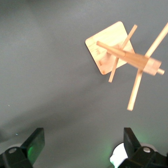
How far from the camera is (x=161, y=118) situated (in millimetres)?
667

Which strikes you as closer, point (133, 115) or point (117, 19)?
point (117, 19)

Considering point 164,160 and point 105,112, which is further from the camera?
point 105,112

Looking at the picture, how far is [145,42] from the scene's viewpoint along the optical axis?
0.552 meters

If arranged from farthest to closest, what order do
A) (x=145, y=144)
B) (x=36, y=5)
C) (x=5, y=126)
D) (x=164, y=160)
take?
(x=145, y=144) → (x=5, y=126) → (x=36, y=5) → (x=164, y=160)

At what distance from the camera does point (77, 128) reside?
661 millimetres

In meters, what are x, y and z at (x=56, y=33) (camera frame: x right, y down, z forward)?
(-0.106, -0.196, 0.525)

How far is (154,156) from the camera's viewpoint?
9.5 cm

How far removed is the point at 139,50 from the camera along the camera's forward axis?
561 millimetres

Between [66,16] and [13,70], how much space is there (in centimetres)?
30.0

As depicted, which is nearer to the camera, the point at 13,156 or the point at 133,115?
the point at 13,156

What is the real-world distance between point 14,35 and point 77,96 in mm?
346

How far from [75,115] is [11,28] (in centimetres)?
44.4

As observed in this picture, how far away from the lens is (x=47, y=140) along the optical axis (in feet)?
2.211

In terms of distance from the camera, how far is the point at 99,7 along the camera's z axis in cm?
50.4

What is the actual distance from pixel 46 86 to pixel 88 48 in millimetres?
238

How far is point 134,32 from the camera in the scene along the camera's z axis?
537 millimetres

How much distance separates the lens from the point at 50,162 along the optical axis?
71.7cm

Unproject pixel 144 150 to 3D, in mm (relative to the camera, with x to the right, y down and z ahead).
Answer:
(47, 51, 102)

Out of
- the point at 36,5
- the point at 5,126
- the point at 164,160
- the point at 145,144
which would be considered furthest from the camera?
the point at 145,144

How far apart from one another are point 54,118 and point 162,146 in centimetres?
60.6

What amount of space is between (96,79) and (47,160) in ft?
1.653

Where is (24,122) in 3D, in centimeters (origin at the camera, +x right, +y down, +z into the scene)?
(-27.5, 18.0, 63.9)
